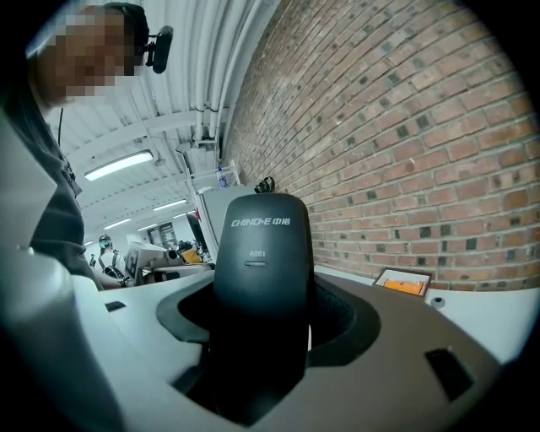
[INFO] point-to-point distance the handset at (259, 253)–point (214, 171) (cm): 168.8
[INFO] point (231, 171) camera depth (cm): 162.2
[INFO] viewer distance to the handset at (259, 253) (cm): 8.4
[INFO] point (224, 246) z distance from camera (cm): 8.9
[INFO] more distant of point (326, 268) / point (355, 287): point (326, 268)
